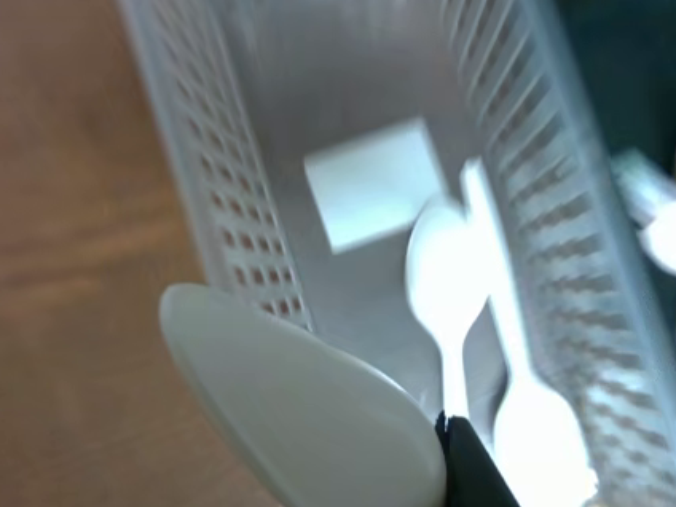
Of pixel (542, 74) and pixel (568, 306), the one in front from the camera's view is pixel (542, 74).
In camera coordinates, pixel (327, 467) has a depth of 6.4 centimetres.
Along the camera's viewing axis, pixel (305, 133) is 25.5 centimetres out.
Of pixel (88, 152) and pixel (668, 463), the more distant from the viewpoint is pixel (88, 152).
Along the camera's viewing axis, pixel (238, 99) is 25.6 centimetres out.
A straight line from pixel (238, 99) to pixel (668, 463) would be 23.2 centimetres long.
Pixel (88, 152) lies at a distance from pixel (542, 74) of about 21.5 centimetres.
Taking depth into account, pixel (327, 467) and pixel (305, 133) are 20.9 centimetres apart.
